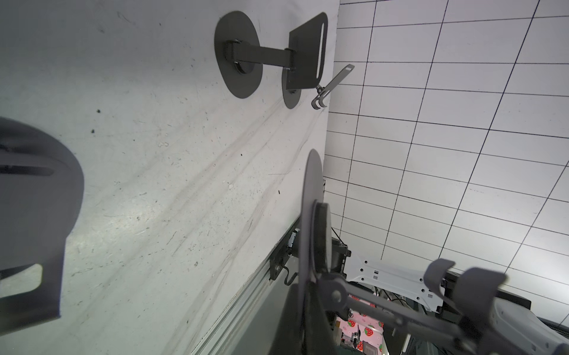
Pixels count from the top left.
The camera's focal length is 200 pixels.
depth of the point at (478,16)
18.4 in
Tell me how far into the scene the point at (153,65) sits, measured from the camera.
6.2 in
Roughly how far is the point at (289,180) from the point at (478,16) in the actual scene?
22.4 in
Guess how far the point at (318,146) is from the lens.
24.0 in
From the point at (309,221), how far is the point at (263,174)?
10.1 in
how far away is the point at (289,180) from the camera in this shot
18.2 in
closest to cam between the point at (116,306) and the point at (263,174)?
the point at (116,306)
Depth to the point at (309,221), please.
4.0 in
